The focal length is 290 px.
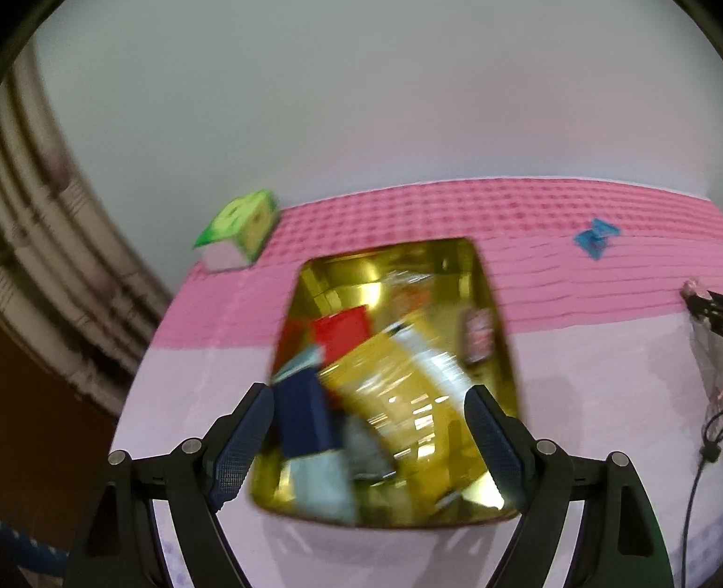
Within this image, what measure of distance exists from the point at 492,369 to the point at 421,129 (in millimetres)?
363

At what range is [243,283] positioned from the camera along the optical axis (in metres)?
0.386

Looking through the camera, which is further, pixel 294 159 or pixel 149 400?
pixel 294 159

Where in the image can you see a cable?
(704, 456)

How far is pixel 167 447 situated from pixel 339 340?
0.767 ft

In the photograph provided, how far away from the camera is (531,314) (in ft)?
0.780

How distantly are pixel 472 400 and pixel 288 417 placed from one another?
0.141 m

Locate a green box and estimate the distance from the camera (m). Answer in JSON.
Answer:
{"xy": [240, 226], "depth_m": 0.383}

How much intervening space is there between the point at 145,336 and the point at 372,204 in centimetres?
75.1

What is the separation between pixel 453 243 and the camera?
26.5 centimetres

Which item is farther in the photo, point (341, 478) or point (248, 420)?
point (341, 478)

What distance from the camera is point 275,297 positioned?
34.6 centimetres

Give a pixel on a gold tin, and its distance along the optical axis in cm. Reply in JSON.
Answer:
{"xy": [495, 320], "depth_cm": 19.8}

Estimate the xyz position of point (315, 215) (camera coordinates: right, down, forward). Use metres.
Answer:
(-0.076, -0.131, 0.463)

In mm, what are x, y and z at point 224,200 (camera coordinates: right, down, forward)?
(-278, -191, 515)

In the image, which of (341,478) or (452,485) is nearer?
(452,485)

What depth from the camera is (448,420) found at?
5.55 inches

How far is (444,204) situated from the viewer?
0.392 metres

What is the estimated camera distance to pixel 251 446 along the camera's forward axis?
0.082m

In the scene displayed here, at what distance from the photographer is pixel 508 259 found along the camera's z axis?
0.292 metres
